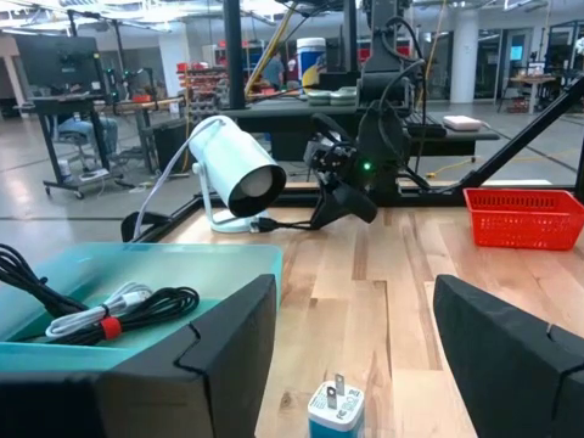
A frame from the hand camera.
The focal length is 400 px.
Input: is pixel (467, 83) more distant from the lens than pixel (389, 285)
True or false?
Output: True.
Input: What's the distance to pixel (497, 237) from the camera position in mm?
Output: About 604 mm.
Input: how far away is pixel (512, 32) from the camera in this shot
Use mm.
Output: About 3999 mm.
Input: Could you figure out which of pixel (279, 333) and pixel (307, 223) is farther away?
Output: Pixel (307, 223).
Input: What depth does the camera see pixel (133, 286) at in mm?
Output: About 513 mm.
